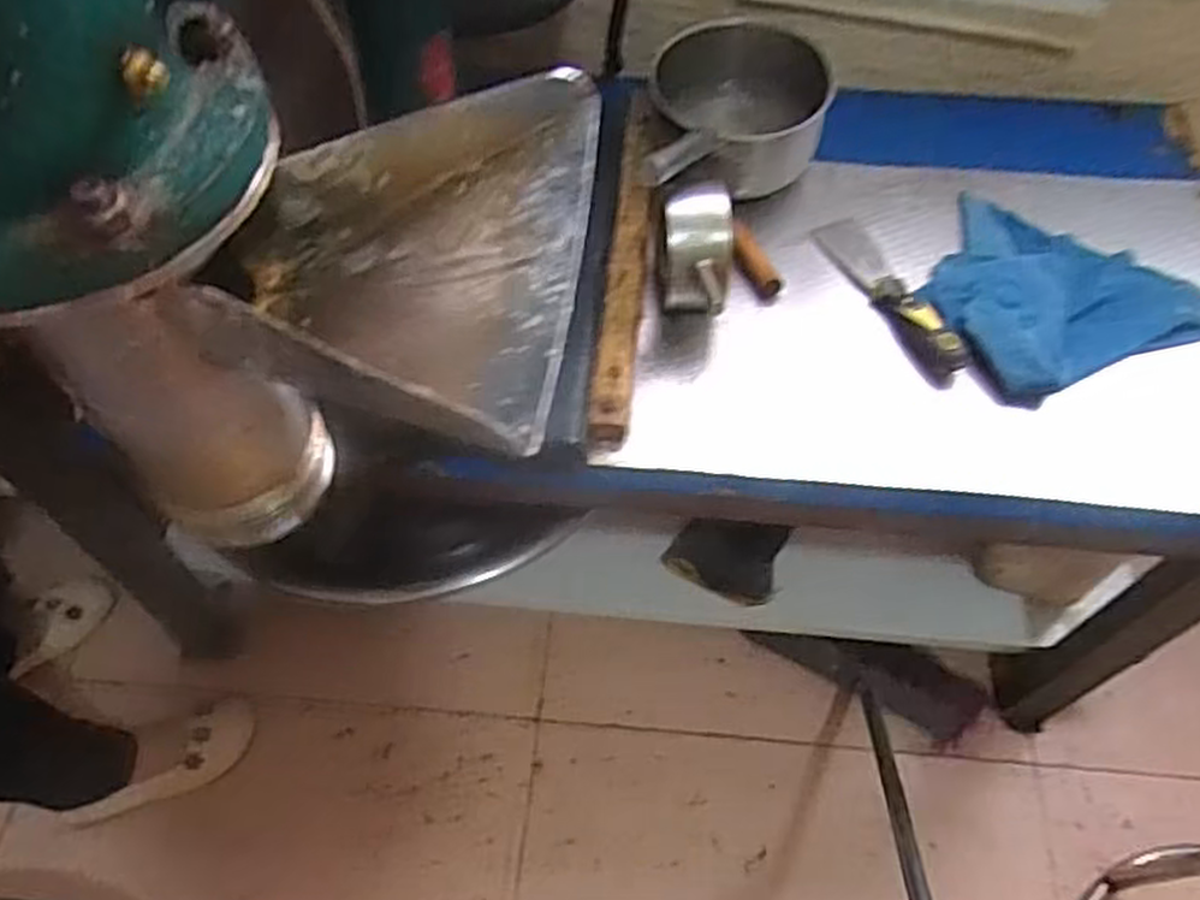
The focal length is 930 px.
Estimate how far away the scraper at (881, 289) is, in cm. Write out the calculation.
Edges: (827, 224), (961, 369)
Physical size: about 17.1 cm
Apparent size = sqrt((961 - 827)^2 + (369 - 224)^2) = 197 px
Depth = focal length * physical size / apparent size = 930 * 17.1 / 197 = 80.7 cm
